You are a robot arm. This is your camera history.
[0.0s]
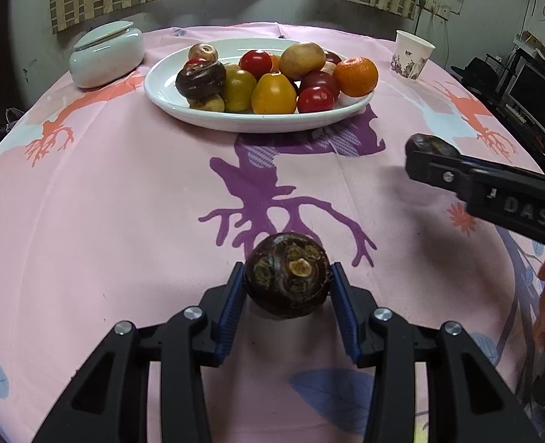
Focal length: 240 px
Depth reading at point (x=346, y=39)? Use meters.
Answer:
0.406
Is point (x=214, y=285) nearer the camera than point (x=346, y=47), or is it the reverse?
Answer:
point (x=214, y=285)
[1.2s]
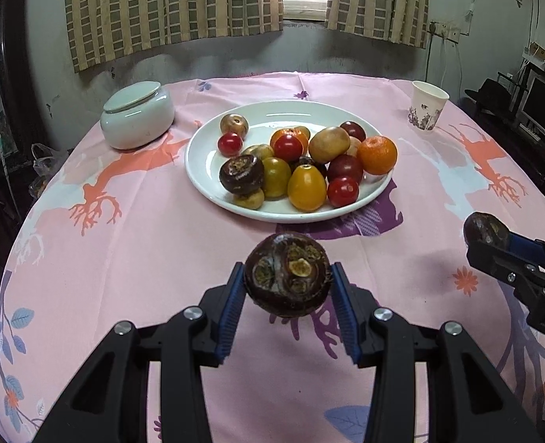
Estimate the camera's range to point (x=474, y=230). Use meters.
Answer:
0.122
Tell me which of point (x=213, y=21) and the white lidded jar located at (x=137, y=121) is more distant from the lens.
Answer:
point (x=213, y=21)
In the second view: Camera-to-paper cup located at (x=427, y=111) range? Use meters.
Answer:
0.320
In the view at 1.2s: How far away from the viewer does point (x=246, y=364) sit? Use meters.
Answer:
0.158
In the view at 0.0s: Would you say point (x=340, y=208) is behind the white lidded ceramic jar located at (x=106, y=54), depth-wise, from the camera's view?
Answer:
no
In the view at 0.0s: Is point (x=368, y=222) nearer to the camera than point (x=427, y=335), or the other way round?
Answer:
point (x=427, y=335)
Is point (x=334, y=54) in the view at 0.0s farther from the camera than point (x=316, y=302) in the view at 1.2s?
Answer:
yes
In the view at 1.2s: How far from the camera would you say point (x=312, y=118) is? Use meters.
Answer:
0.351
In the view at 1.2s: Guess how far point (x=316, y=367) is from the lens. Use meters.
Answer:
0.154
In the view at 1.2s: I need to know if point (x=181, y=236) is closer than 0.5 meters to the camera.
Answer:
yes
